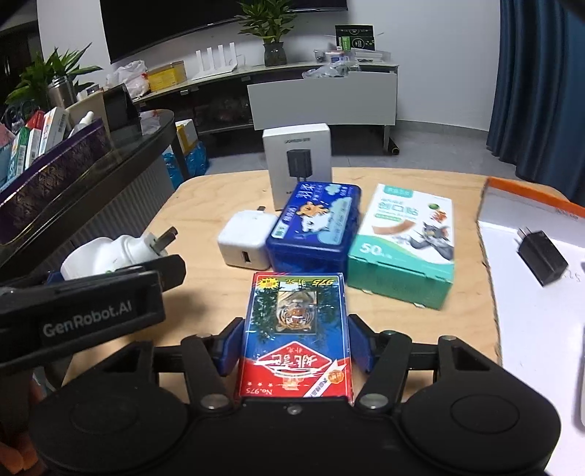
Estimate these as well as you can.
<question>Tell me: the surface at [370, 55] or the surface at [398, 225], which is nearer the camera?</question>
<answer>the surface at [398, 225]</answer>
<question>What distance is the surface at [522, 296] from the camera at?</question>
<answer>6.2 inches from the camera.</answer>
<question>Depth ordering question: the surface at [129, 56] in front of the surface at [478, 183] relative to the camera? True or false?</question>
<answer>False</answer>
